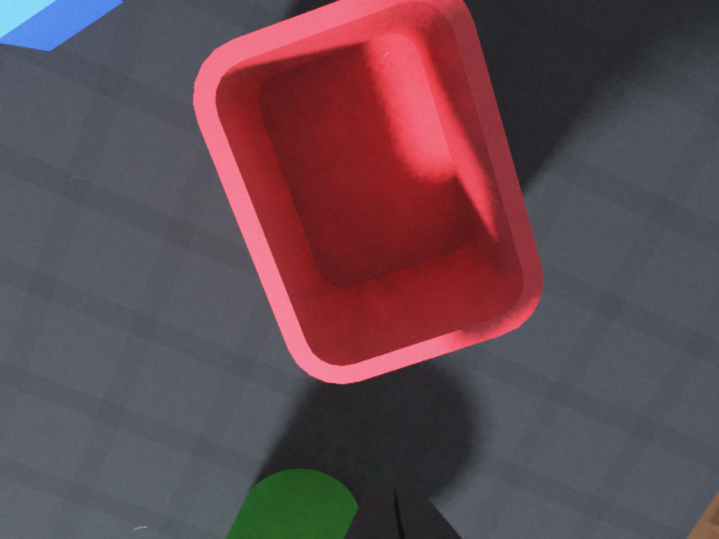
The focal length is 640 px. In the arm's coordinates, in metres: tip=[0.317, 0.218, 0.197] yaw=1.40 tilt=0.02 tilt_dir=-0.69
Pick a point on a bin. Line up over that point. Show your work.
Bin: at (372, 183)
Going straight down, the gripper lands at: (371, 320)
Error right in the picture ~ 0.001 m
Error up in the picture ~ 0.056 m
Picture right, in the arm's axes = (cos(yaw), sin(yaw)) = (cos(1.40), sin(1.40)) = (0.170, 0.985)
Picture up, in the arm's axes = (-sin(yaw), cos(yaw)) = (-0.985, 0.170)
Move = error right * picture right + error up * picture up = 0.001 * (0.170, 0.985) + 0.056 * (-0.985, 0.170) = (-0.055, 0.011) m
New position = tip + move = (0.317, 0.218) + (-0.055, 0.011) = (0.262, 0.229) m
Length of the move = sqrt((-0.055)**2 + 0.011**2) = 0.056 m
Lined up before the move (within 0.02 m)? 0.056 >= 0.02, so no
